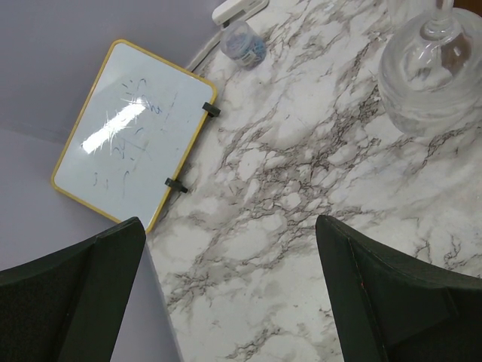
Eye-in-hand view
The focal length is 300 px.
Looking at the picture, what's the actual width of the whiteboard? ~21.0 centimeters
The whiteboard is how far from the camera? ~52.5 centimeters
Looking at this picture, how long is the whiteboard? ~29.7 centimeters
